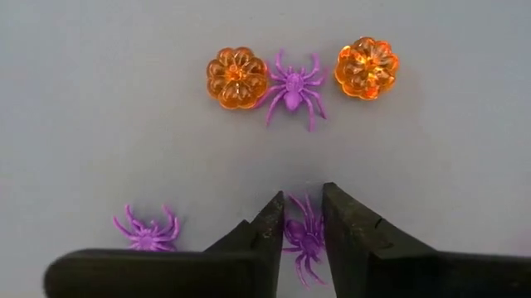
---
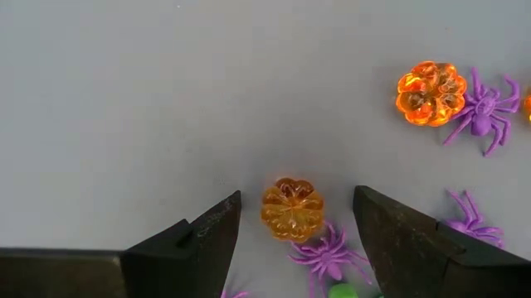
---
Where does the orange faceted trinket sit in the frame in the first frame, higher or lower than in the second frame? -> higher
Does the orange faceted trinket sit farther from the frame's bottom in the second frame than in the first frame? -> no
